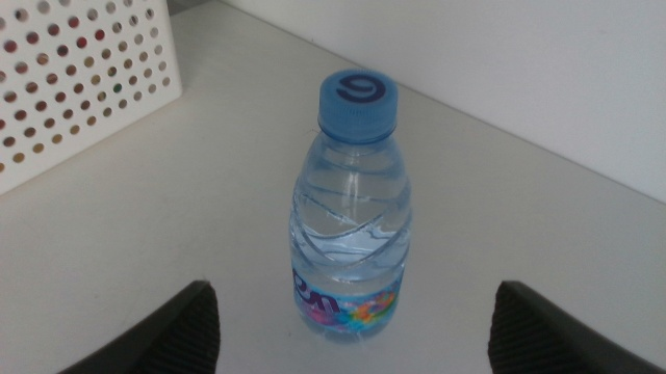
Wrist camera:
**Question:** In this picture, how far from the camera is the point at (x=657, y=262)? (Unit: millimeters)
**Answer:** 345 mm

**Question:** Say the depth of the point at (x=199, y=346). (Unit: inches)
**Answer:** 4.0 in

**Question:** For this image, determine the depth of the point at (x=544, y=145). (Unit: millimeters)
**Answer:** 429 mm

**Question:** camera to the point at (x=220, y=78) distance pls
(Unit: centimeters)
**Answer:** 53.7 cm

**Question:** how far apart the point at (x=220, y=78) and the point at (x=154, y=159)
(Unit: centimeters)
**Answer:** 14.7 cm

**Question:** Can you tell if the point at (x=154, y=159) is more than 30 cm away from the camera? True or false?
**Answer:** true

